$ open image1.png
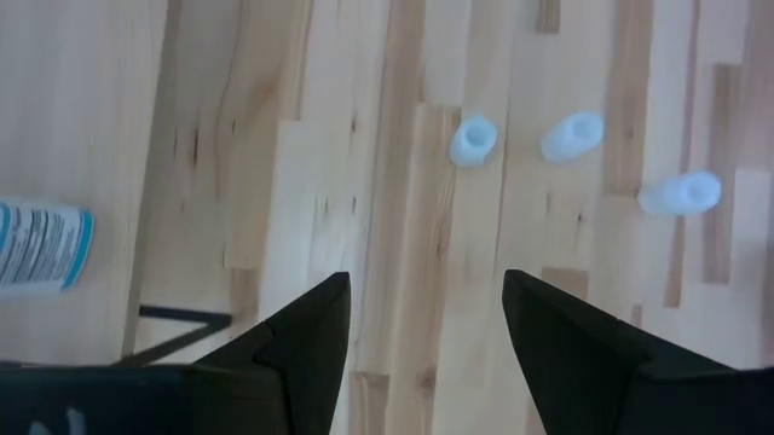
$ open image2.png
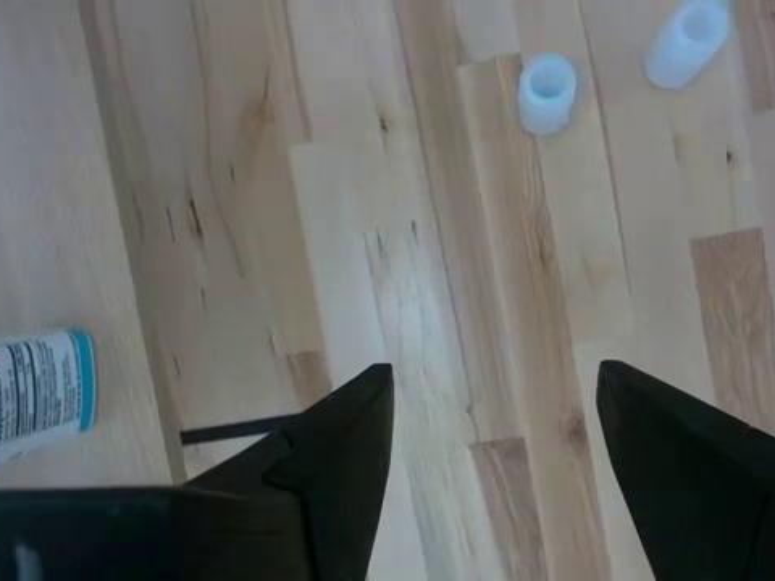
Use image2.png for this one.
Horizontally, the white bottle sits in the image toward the left.
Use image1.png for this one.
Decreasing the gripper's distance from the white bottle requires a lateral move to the right.
